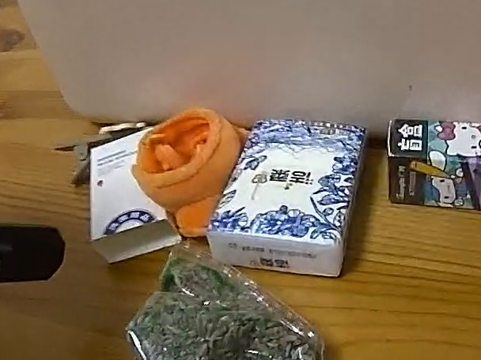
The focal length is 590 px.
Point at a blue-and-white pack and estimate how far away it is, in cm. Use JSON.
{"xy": [284, 210], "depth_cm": 20.2}
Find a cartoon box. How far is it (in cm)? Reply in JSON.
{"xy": [446, 163], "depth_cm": 21.1}
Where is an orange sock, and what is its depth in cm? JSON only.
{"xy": [187, 156], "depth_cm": 23.5}
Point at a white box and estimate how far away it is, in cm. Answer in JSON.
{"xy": [126, 224], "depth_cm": 21.4}
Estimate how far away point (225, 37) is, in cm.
21.1
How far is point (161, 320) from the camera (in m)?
0.146
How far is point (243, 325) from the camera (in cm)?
14.4
